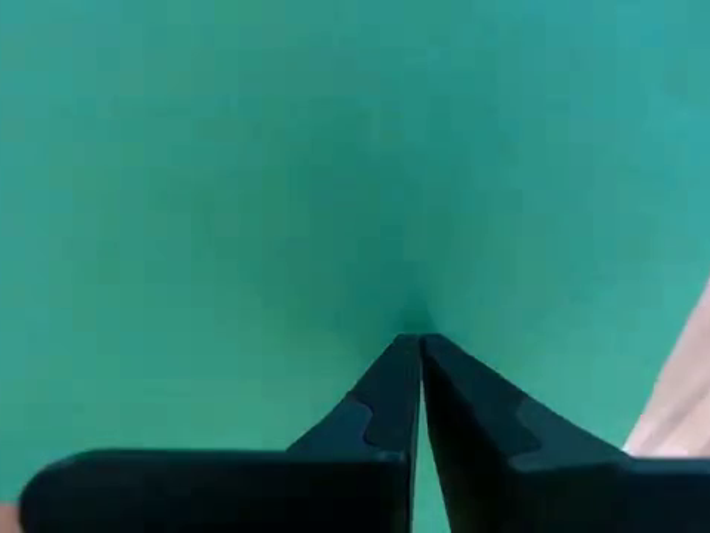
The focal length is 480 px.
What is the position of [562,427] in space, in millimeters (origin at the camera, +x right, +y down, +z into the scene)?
(27, 21, 62)

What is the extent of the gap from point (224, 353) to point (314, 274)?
3.1 centimetres

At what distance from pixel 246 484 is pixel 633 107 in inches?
3.94

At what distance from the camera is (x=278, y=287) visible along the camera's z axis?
0.109 m

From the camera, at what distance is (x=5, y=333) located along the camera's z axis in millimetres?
117

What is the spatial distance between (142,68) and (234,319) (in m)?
0.056

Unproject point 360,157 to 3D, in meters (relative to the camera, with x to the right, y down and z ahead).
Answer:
(0.001, -0.022, 0.100)

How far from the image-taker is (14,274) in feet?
0.362

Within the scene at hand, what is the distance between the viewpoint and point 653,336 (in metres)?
0.117

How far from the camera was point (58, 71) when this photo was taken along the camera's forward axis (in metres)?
0.093

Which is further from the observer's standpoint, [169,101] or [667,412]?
[667,412]

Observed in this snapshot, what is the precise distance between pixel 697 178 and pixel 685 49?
0.027 metres

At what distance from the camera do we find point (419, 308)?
0.371 ft

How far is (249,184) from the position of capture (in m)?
0.102

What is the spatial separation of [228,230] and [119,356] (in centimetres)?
4.5

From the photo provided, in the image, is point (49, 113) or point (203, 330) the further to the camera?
point (203, 330)

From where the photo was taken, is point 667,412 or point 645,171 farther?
point 667,412

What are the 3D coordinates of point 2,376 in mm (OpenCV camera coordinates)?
(-90, 28, 122)

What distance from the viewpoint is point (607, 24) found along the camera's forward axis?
90mm

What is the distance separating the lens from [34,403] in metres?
0.126

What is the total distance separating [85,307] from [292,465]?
0.099 metres
